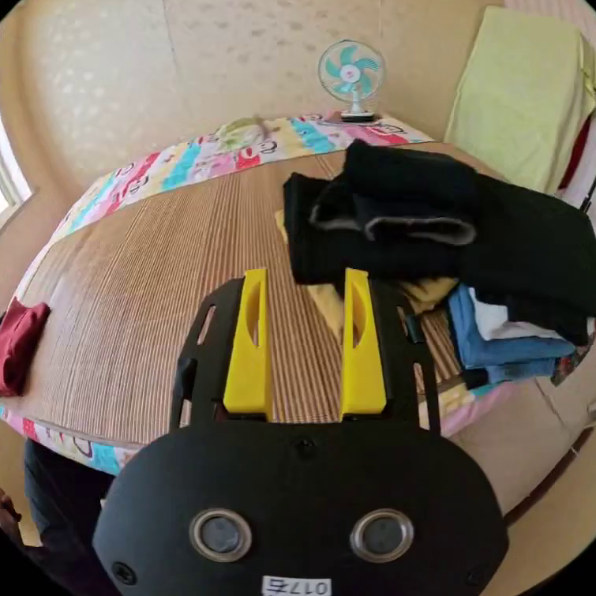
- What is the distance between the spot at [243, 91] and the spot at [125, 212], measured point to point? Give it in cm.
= 94.0
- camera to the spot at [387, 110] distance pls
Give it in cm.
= 93.5
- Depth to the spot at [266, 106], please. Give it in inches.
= 38.2
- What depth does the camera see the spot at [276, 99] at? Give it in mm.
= 943
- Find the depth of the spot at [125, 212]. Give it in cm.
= 66.5
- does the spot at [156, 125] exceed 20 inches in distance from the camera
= yes
